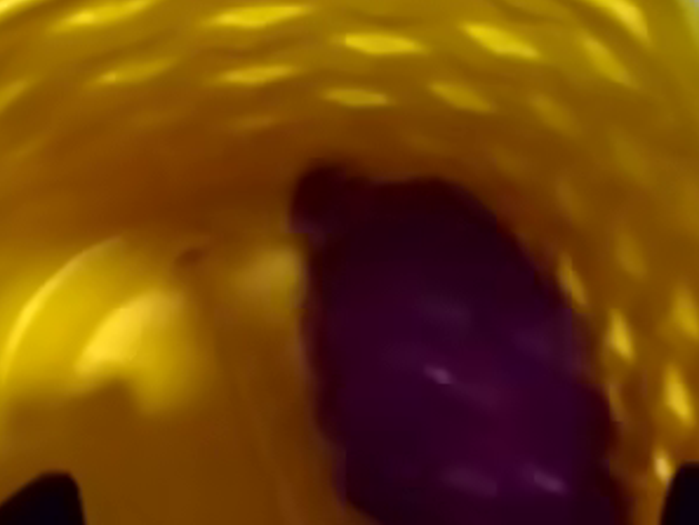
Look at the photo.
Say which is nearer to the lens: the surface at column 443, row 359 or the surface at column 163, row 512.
The surface at column 443, row 359 sits closer.
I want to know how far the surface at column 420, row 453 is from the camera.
About 0.175 meters.
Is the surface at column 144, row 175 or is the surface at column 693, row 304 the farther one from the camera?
My answer is the surface at column 144, row 175.
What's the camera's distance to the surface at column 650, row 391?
Maybe 0.168 meters.
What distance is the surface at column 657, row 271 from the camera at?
Roughly 0.159 meters from the viewpoint.
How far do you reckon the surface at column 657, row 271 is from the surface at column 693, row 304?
Roughly 0.010 meters.
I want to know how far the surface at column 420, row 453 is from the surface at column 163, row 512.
About 0.072 meters apart.
